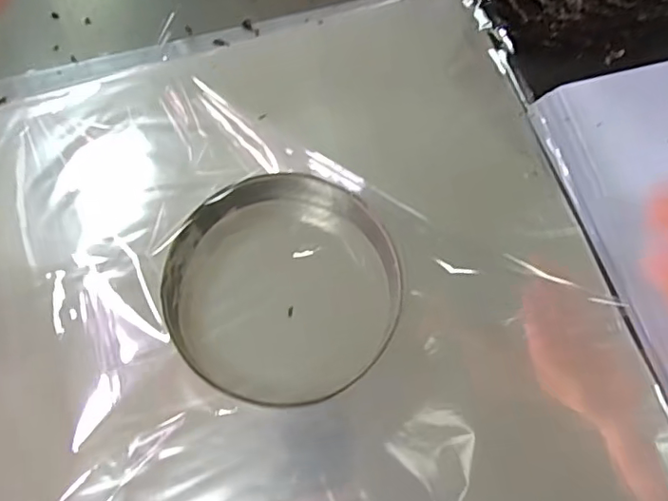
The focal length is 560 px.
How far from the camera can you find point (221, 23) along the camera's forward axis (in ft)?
1.842

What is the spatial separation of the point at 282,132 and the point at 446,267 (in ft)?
0.622

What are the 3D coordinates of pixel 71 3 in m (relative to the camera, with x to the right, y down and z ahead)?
(-0.280, -0.264, 0.572)

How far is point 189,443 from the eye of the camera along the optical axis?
423mm

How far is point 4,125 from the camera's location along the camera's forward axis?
499 mm

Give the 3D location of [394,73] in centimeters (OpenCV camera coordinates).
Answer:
(5.6, -16.7, 53.9)

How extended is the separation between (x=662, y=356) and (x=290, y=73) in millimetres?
398

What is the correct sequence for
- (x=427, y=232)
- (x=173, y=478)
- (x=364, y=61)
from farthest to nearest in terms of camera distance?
(x=364, y=61) → (x=427, y=232) → (x=173, y=478)

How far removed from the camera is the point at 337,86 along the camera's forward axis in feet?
1.751

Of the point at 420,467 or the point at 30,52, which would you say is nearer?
the point at 420,467

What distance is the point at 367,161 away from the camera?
1.682 feet

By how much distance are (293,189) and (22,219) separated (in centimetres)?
24.8

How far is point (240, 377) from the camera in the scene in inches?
17.32

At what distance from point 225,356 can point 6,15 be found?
45.5cm

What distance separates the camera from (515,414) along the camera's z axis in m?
0.472

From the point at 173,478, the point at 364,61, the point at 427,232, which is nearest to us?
the point at 173,478

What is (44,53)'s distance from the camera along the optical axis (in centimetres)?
55.1

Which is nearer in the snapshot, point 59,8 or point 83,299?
point 83,299

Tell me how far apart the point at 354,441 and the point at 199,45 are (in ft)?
1.306

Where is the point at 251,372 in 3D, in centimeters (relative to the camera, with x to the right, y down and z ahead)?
(-6.6, 9.6, 44.3)

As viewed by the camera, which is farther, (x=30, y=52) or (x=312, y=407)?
(x=30, y=52)

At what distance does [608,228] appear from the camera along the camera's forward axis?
1.673 feet

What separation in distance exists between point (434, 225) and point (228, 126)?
20.8 centimetres
